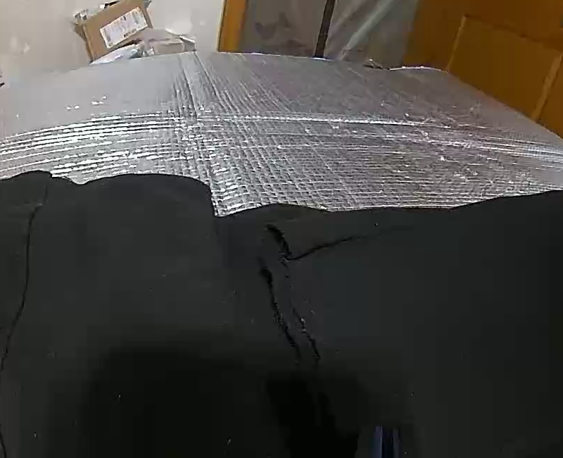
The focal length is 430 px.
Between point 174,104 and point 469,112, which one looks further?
point 469,112

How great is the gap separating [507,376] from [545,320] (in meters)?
0.037

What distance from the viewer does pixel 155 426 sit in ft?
0.315

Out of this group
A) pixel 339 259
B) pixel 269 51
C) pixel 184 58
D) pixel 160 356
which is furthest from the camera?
pixel 269 51

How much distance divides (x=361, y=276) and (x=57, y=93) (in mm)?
415

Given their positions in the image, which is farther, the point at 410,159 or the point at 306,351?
the point at 410,159

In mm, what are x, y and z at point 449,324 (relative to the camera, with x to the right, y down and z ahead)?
(58, 32, 138)

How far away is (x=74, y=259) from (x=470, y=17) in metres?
1.593

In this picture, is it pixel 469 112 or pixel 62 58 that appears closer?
pixel 469 112

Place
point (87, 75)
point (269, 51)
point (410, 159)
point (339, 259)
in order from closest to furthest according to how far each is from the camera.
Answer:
point (339, 259) → point (410, 159) → point (87, 75) → point (269, 51)

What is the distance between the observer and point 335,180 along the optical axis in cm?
26.2

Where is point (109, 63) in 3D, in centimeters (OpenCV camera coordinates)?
(-23.9, -22.7, 52.2)

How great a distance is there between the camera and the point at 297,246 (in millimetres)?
156

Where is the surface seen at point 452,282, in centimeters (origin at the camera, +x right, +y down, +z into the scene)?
(6.4, 1.9, 15.2)

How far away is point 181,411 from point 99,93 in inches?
15.27

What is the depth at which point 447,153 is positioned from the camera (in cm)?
33.6

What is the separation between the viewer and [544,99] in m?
1.006

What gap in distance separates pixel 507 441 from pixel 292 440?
6.8 cm

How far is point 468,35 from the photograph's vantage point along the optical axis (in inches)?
52.87

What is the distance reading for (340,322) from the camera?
13.3 cm

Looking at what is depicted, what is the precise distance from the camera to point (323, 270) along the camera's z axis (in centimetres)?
14.9

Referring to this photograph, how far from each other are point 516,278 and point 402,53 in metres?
1.909

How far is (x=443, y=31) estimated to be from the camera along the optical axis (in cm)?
149.6
